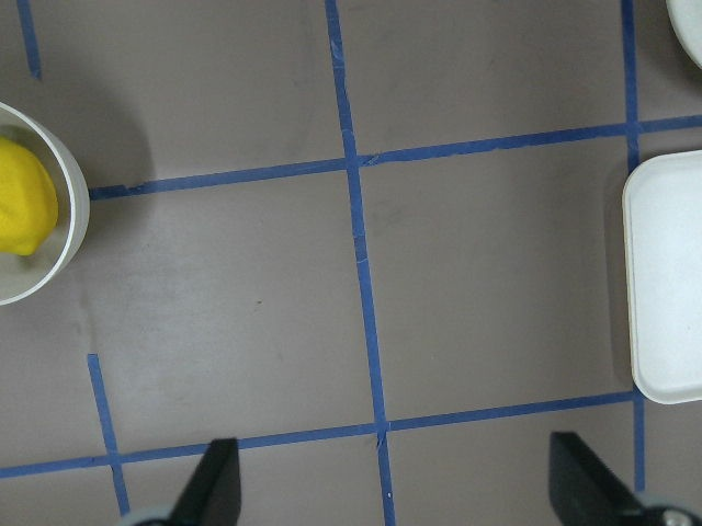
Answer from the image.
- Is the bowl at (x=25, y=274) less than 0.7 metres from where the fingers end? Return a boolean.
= True
